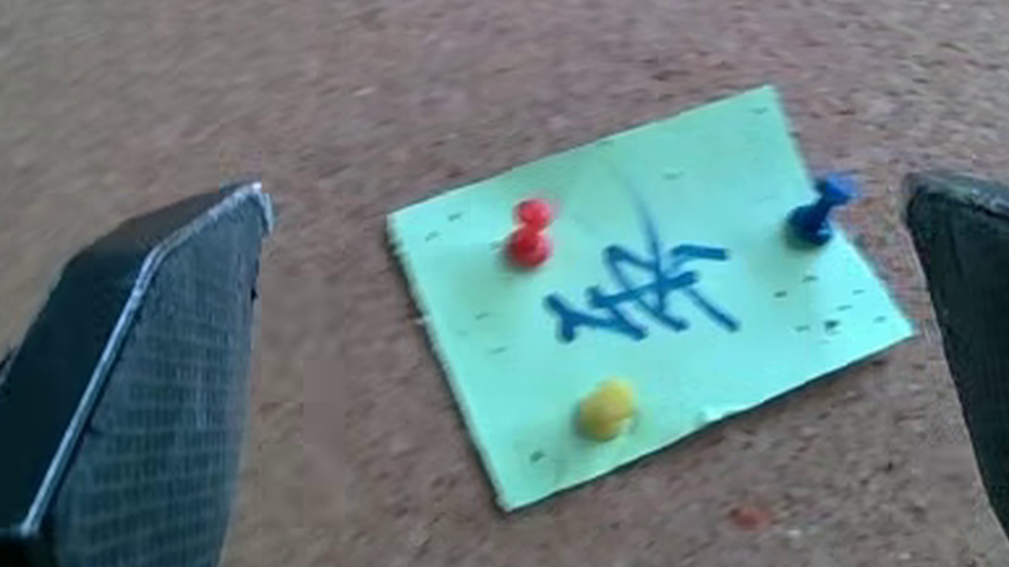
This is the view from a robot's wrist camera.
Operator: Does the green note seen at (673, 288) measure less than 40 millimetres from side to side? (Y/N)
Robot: N.
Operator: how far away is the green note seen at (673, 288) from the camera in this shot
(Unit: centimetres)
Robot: 17.3 centimetres.
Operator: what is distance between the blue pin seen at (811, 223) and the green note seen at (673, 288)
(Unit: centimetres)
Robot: 2.7 centimetres.
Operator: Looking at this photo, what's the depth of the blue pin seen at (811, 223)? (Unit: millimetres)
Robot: 177 millimetres.
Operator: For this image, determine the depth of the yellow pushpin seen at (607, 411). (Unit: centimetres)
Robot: 15.8 centimetres.
